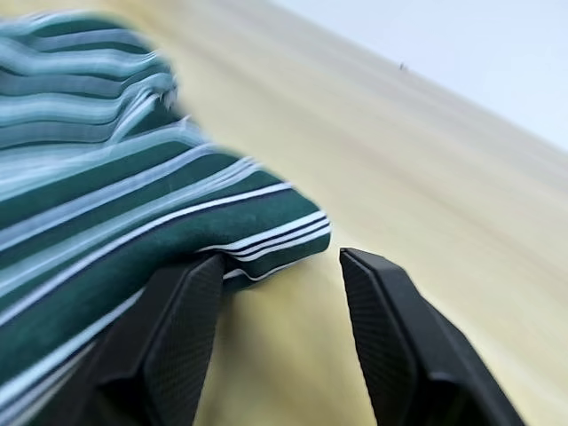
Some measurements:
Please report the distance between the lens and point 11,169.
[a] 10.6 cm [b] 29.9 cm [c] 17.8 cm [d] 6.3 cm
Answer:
[a] 10.6 cm
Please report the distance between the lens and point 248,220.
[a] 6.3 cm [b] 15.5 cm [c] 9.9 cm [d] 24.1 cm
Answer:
[c] 9.9 cm
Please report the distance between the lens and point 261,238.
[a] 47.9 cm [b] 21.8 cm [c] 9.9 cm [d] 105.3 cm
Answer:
[c] 9.9 cm
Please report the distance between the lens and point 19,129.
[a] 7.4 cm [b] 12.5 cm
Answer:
[b] 12.5 cm
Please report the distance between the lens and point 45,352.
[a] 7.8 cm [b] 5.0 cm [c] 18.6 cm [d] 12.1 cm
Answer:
[a] 7.8 cm
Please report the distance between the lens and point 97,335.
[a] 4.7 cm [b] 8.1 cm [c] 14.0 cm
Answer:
[b] 8.1 cm
